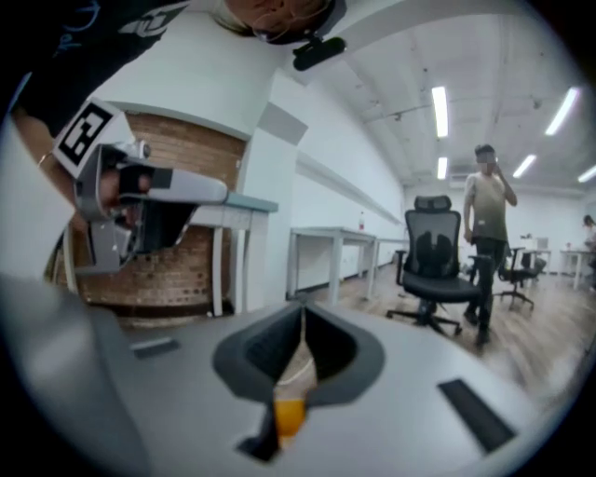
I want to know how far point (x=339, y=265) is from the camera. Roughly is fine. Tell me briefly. Depth: 1.0m.
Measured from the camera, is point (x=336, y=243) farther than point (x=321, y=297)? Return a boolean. False
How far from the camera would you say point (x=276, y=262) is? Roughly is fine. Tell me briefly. That's 1.1m.
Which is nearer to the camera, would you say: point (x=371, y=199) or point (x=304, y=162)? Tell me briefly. That would be point (x=304, y=162).
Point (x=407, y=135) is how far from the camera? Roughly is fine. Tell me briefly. Maybe 2.5m.
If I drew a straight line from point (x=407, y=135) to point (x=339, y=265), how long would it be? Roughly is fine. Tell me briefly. Just about 3.8m.
